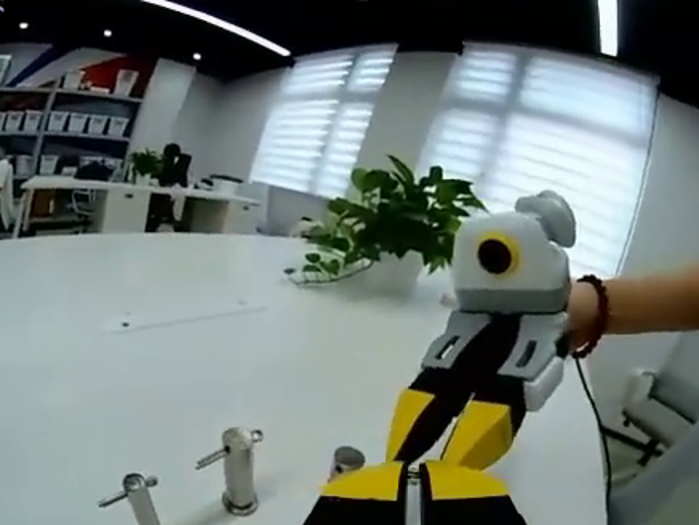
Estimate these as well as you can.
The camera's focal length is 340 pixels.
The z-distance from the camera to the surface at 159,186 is 304.9 cm.
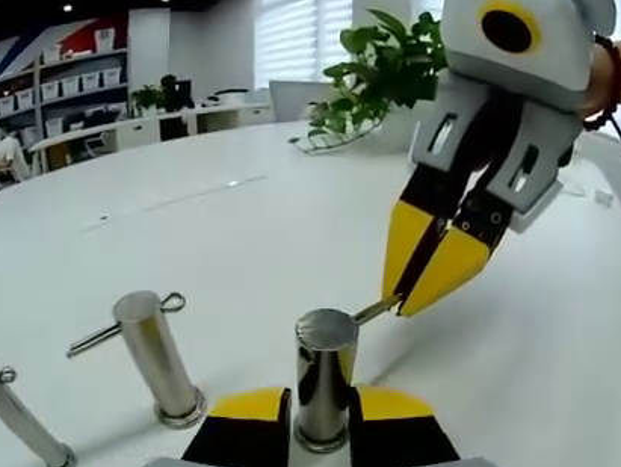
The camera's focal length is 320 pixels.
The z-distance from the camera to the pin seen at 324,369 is 9.1 cm.
